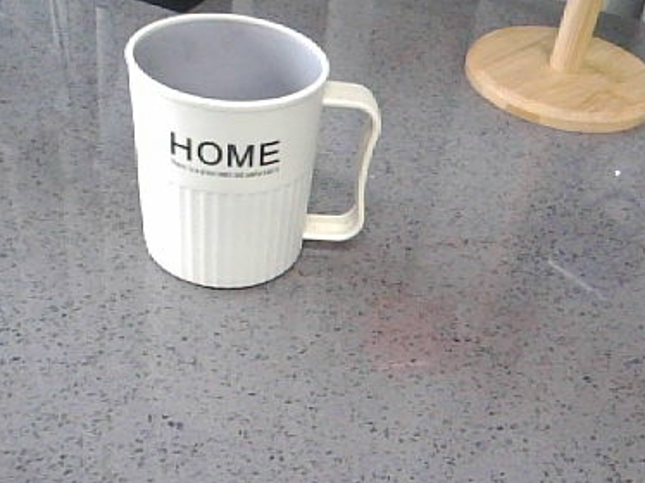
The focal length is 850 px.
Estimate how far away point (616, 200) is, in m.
0.49
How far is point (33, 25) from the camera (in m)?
0.53
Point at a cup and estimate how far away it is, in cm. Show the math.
Position in the image: (231, 88)
Edge pixels: (246, 15), (272, 278)
Size in the image = sqrt((272 - 246)**2 + (278 - 15)**2) = 264 px
Actual size ~ 12.0 cm
Distance = focal length * actual size / size in the image = 850 * 12.0 / 264 = 38.6 cm
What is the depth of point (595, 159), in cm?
52.3
